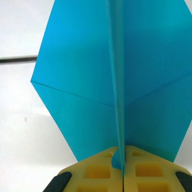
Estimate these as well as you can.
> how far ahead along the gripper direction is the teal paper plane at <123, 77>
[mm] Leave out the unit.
26
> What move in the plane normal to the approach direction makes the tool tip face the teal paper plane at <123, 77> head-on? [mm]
right 1; up 38
